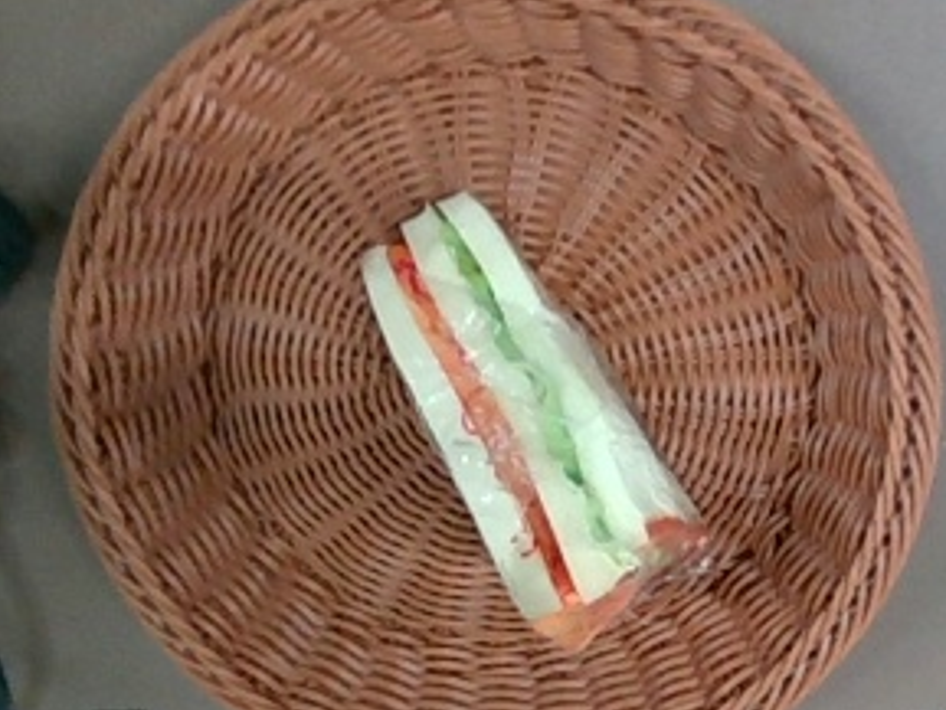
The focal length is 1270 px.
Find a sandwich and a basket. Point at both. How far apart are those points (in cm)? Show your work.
Sandwich: pixel (577, 508), depth ≈ 35.8 cm
Basket: pixel (672, 171), depth ≈ 43.2 cm
Difference across the image ≈ 10.8 cm
Depth difference = 43.2 - 35.8 = 7.4 cm
Straight-line distance = √(difference across the image² + depth difference²) = √(10.8² + 7.4²) = 13.1 cm
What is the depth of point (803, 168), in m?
0.397
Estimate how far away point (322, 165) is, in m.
0.441
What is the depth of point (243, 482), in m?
0.471
